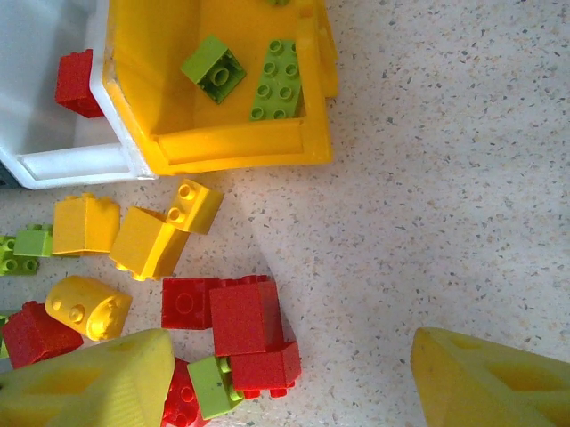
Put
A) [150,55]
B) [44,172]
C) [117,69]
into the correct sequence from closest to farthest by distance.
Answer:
1. [117,69]
2. [150,55]
3. [44,172]

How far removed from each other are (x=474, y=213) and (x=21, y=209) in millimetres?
364

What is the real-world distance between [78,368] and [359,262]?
0.546 feet

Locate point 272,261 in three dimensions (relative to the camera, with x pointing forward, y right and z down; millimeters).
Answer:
(230, -9, 29)

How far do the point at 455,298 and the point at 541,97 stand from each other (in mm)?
123

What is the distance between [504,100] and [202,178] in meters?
0.20

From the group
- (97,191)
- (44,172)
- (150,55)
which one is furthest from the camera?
(97,191)

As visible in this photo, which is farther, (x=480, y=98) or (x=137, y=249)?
(x=137, y=249)

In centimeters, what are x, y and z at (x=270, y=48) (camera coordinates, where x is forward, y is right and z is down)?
(23.4, -1.1, -11.4)

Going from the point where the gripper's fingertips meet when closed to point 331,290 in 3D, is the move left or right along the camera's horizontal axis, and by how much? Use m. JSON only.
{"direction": "right", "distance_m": 0.027}

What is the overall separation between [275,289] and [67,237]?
155 mm

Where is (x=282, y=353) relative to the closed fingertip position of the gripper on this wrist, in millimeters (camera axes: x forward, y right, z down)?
(96, -3, 40)

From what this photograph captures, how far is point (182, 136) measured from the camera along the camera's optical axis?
0.21 metres

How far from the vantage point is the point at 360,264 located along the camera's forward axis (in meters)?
0.21

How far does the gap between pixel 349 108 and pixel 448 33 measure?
7.5cm

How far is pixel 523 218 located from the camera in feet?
0.62

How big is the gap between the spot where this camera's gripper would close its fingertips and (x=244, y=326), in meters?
0.11

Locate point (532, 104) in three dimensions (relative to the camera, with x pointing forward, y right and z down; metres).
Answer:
(0.195, 0.139, -0.064)

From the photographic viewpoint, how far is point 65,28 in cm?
29.5

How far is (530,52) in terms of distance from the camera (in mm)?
200

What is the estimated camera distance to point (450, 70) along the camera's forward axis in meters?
0.21

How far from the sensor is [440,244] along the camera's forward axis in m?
0.20

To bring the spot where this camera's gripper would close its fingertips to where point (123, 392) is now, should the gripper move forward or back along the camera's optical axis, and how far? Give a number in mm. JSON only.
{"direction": "back", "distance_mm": 26}

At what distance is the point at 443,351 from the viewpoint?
0.250 ft

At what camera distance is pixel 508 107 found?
199mm

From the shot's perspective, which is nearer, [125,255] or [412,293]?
[412,293]
